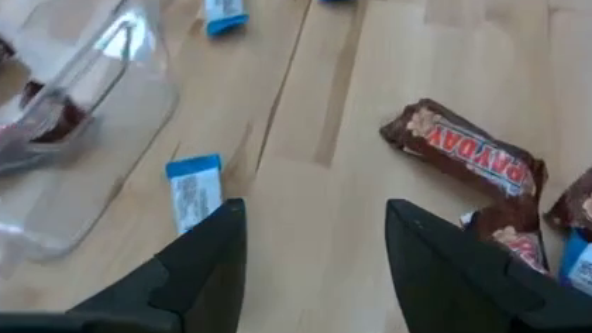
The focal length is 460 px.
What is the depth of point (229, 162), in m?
0.288
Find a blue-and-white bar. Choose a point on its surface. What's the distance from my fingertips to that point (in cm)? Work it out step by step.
Where the fingertips would meet: at (318, 218), depth ≈ 11.0 cm
Blue-and-white bar: at (193, 186), depth ≈ 26.7 cm
Ahead = object depth - fingertip depth = 26.7 - 11.0 = 15.7 cm
Right of the fingertips ≈ -5.8 cm
Down from the fingertips ≈ 0.9 cm
Straight-line distance = sqrt(ahead^2 + right^2 + down^2) = sqrt(15.7^2 + (-5.8)^2 + 0.9^2) = 16.8 cm
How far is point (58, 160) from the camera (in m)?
0.300
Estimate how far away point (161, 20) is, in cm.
36.7
